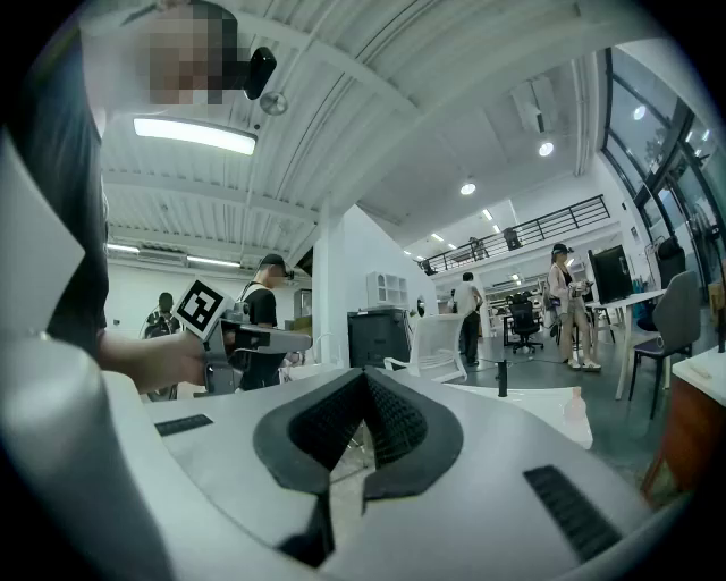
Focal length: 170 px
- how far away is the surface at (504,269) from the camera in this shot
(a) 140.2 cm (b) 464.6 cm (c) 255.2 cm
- (b)
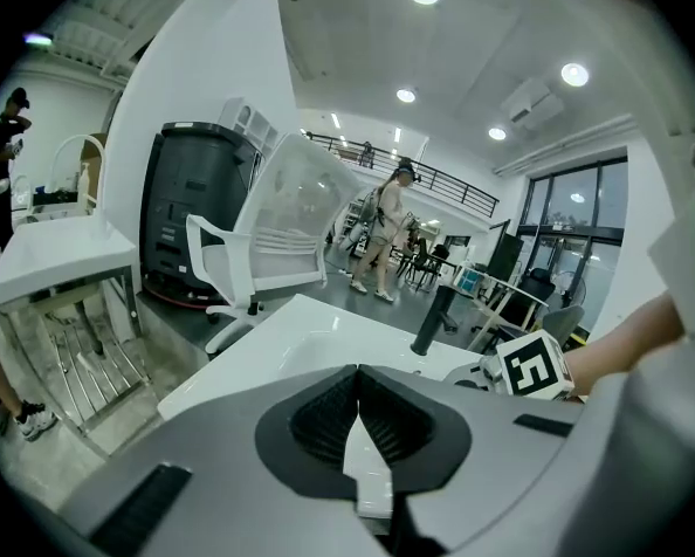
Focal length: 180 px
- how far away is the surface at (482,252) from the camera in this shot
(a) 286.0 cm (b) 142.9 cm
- (b)
